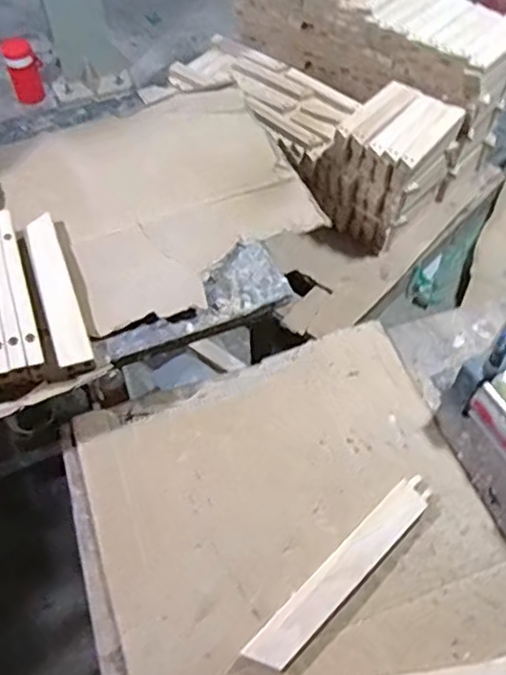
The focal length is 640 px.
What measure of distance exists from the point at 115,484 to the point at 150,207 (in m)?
0.437

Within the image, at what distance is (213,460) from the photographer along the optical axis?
87.5 cm

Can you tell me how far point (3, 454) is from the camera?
1577 mm

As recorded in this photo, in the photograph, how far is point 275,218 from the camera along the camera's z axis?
40.19 inches

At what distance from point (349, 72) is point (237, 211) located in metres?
1.182

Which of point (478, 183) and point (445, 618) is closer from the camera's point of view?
point (445, 618)

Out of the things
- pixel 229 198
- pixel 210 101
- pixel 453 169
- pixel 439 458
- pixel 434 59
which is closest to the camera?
pixel 439 458

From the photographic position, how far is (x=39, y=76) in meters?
2.538

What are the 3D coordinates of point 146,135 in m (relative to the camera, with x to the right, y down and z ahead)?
(-0.188, -0.356, 1.143)

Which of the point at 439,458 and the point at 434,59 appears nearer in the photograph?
the point at 439,458

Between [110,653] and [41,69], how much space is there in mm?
2362

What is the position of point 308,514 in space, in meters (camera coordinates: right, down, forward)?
(0.072, 0.227, 0.825)

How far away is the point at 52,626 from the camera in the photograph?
145.4 cm

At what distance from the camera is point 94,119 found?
118.4 centimetres

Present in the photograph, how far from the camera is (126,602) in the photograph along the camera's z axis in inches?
30.76

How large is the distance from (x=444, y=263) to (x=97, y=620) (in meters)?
1.573

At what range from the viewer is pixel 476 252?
1964 millimetres

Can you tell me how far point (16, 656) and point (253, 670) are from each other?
96.9 cm

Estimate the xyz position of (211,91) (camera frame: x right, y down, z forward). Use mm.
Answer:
(-75, -443, 1165)

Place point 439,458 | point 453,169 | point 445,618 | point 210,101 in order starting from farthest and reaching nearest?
point 453,169, point 210,101, point 439,458, point 445,618

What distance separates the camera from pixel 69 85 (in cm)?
259.8

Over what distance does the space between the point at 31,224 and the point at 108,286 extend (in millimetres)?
184

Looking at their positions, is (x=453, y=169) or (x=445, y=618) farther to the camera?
(x=453, y=169)
